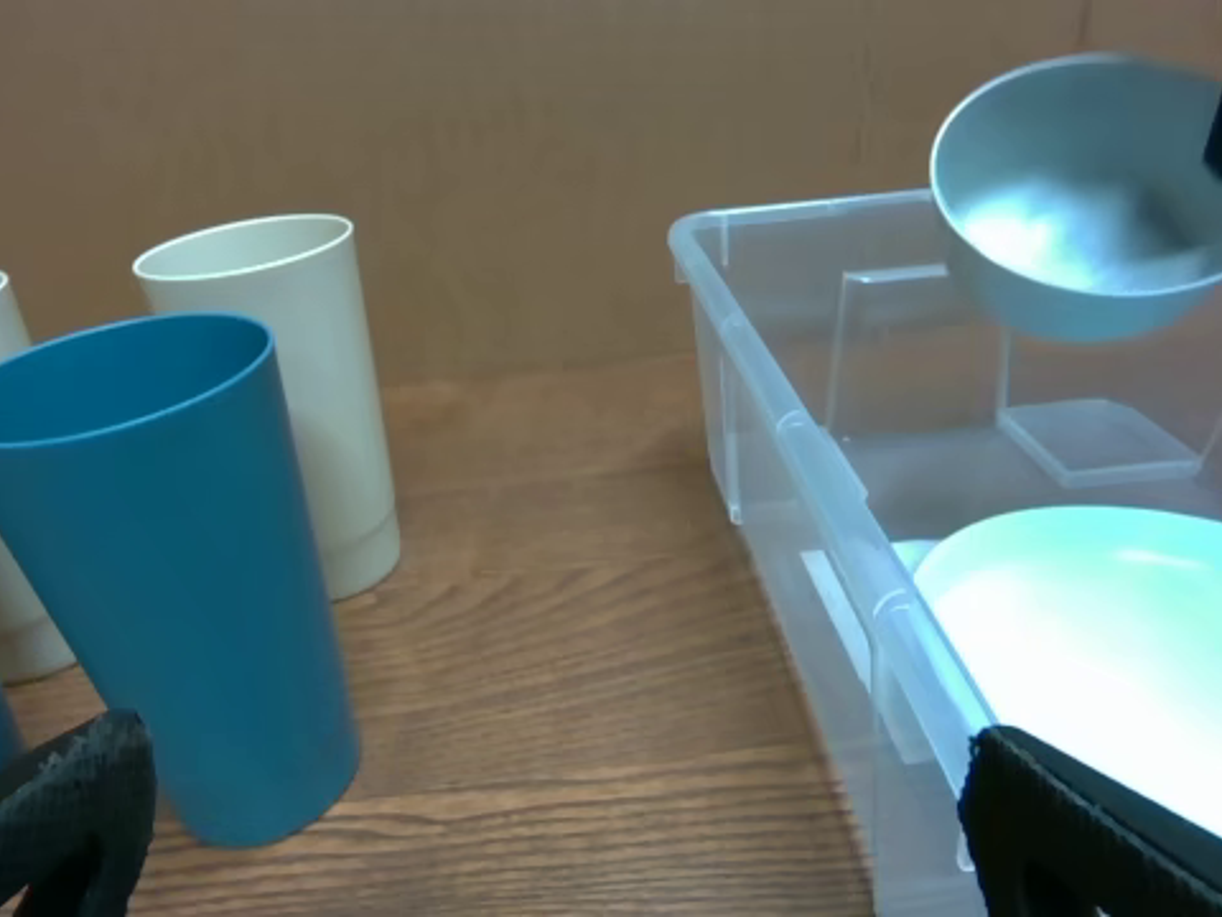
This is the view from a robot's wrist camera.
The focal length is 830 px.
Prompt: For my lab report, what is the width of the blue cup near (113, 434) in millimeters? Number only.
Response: 77

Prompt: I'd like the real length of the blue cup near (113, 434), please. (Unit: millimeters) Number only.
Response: 178

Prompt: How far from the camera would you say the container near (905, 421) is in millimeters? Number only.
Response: 472

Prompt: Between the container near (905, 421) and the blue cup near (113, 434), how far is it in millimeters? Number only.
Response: 409

